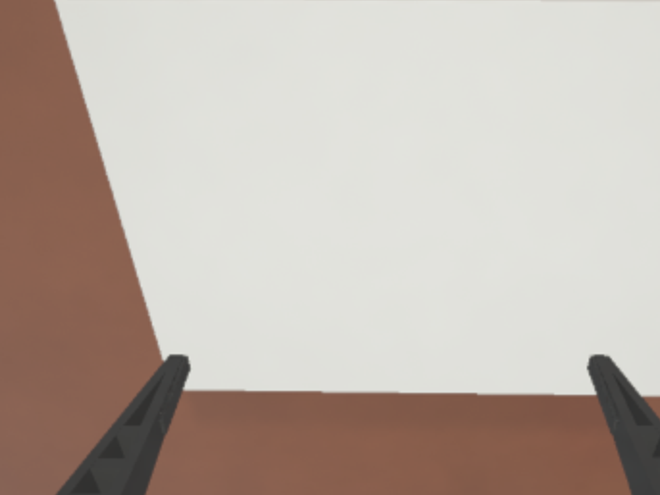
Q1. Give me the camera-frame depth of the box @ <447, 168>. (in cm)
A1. 18.0 centimetres

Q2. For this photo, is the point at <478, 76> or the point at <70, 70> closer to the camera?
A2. the point at <478, 76>

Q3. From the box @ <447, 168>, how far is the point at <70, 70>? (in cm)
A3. 12.6 centimetres

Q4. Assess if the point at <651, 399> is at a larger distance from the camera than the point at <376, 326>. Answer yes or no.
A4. yes

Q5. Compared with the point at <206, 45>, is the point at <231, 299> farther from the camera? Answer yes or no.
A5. yes

